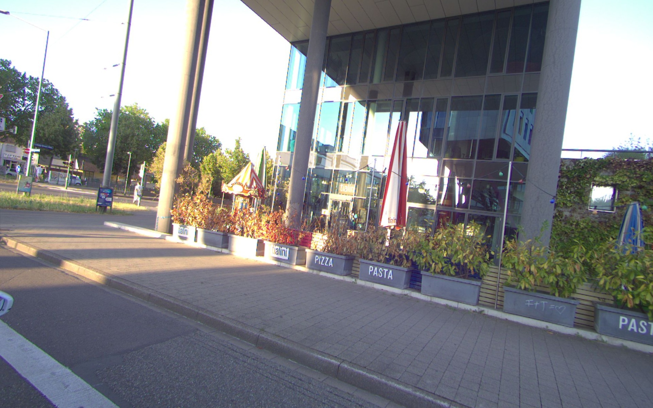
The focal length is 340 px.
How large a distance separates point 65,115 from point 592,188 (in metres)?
62.4

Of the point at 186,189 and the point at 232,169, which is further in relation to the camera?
the point at 232,169

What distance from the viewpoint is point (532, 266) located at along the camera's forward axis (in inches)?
219

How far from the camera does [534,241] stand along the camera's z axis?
596 cm

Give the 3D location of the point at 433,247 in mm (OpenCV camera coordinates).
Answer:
(1944, 609, 6215)

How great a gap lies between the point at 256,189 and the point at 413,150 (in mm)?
7753

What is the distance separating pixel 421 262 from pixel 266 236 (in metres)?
4.32

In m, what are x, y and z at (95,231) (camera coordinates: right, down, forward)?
(-7.02, 0.53, 10.13)

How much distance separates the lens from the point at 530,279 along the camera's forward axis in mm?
5395

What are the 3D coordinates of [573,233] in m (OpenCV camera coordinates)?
(12.03, 0.94, 16.44)

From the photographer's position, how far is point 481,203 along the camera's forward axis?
13.8 meters

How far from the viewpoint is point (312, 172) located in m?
18.2

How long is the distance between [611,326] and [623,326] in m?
0.13

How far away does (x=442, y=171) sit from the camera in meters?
14.7

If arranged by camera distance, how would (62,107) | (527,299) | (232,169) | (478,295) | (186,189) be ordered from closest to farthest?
(527,299) < (478,295) < (186,189) < (232,169) < (62,107)

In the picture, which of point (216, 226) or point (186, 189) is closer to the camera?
point (216, 226)

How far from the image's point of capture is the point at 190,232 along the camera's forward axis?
961cm

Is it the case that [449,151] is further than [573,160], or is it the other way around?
[573,160]

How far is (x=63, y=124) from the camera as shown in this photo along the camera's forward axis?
162ft

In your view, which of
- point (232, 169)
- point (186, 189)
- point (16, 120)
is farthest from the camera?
point (16, 120)

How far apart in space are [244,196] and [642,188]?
17592 mm

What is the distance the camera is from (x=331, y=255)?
7212 millimetres

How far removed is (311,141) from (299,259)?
5.44m
